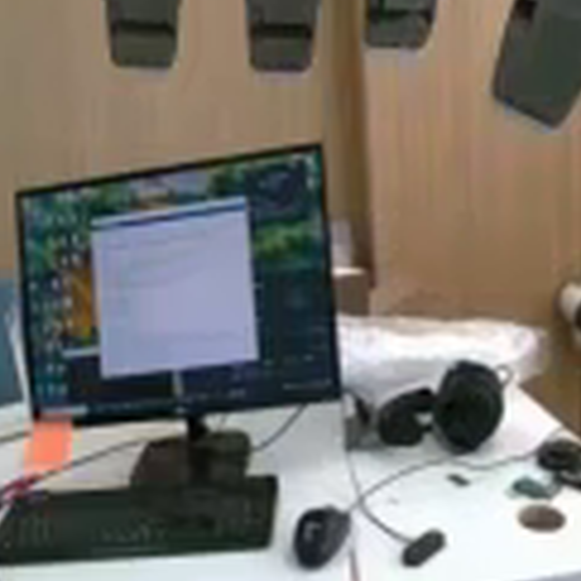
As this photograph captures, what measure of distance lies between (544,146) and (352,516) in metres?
2.10

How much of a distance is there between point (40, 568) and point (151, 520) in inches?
6.37

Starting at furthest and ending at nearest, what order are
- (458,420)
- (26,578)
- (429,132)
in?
(429,132)
(458,420)
(26,578)

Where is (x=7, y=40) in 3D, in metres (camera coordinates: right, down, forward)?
(-1.201, -0.798, 2.709)

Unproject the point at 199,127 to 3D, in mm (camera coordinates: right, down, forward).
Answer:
(-393, -527, 2801)

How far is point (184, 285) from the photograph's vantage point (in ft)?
3.60

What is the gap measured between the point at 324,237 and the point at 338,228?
1749 mm

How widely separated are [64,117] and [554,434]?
7.521 feet

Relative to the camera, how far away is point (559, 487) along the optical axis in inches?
37.57

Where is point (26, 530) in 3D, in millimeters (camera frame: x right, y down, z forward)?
(-402, 275, 976)

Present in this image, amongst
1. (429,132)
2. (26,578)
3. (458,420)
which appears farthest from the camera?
(429,132)

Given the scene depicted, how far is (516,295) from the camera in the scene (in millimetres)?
2747

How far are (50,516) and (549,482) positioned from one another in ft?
2.46

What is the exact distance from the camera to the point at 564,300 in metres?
2.64

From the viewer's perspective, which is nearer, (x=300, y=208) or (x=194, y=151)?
(x=300, y=208)

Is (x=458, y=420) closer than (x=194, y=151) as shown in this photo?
Yes

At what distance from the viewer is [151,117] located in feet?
9.13

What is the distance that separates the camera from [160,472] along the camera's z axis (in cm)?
109.7

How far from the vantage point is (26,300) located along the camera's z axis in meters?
1.12

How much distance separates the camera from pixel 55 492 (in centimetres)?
108.2

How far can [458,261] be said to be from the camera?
106.46 inches

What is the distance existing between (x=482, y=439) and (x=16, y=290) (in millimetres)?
2014

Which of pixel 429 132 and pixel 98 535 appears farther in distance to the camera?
pixel 429 132
